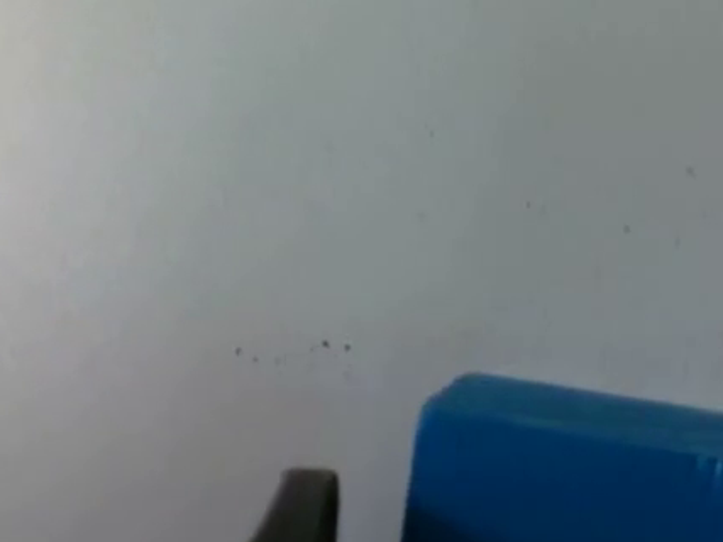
range to pixel [368, 11] (millimetres): 175
pixel [376, 87] z distance from camera (millimetres): 174
nearer of pixel [7, 95] and pixel [642, 99]: pixel [642, 99]
direct distance pixel [258, 456]–pixel [7, 95] (millimetres): 81
Distance (pixel [642, 99], pixel [100, 70]) (millimetres): 94
estimated depth of pixel [344, 192] (millimetres): 174
pixel [344, 192] to pixel [368, 11] dist (millimetres): 31
